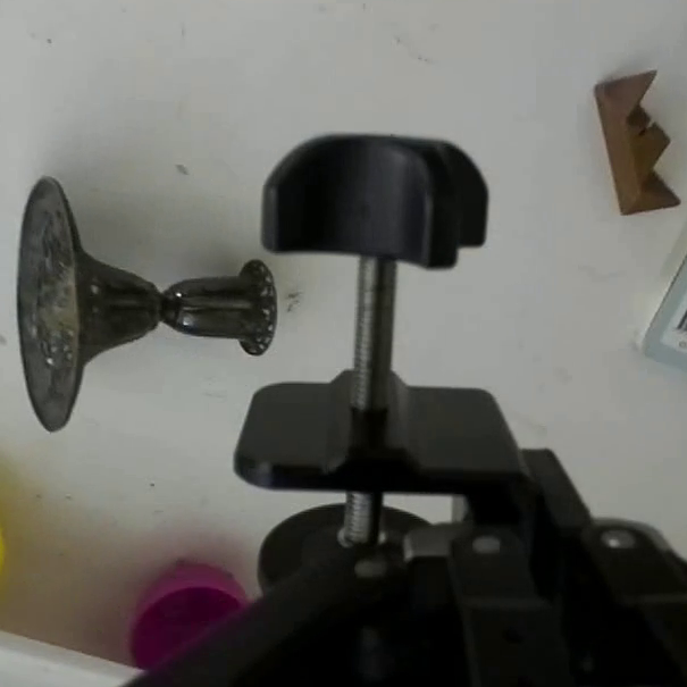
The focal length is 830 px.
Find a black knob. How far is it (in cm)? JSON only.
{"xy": [377, 197], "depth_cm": 13.0}
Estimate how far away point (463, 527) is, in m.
0.137
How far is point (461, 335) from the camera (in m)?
0.411
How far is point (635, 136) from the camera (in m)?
0.376
